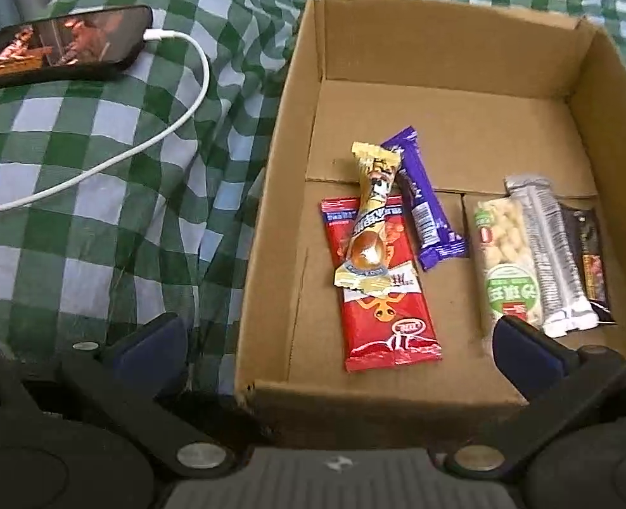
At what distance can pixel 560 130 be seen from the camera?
40.6 centimetres

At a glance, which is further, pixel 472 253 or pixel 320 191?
pixel 320 191

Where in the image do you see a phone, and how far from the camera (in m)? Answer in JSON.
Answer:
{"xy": [62, 47], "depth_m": 0.291}

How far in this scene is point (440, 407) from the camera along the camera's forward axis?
0.672ft

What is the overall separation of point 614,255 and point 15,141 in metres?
0.46

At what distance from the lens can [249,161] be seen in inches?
17.63

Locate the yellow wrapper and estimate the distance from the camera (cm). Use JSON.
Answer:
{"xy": [372, 225], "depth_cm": 32.2}

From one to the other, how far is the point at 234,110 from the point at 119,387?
38.9cm

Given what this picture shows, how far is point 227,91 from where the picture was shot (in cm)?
40.5

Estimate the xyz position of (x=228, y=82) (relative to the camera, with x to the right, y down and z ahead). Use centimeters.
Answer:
(-8.0, -15.8, 41.3)

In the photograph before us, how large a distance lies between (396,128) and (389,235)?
0.396 ft

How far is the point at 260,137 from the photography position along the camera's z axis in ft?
1.52

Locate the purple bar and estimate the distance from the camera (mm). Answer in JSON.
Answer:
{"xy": [423, 206], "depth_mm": 348}

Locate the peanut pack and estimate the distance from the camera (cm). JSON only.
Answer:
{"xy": [502, 263], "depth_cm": 31.4}

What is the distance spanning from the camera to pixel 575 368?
0.09 meters

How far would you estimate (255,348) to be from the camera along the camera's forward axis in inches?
9.21

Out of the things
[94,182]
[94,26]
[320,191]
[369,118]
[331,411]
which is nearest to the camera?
[331,411]

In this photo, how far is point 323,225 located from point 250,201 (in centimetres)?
8.6

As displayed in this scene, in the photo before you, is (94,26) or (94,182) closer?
(94,182)

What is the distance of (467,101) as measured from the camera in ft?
1.42

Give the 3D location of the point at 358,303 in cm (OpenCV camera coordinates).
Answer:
(3.1, 3.4, 32.2)
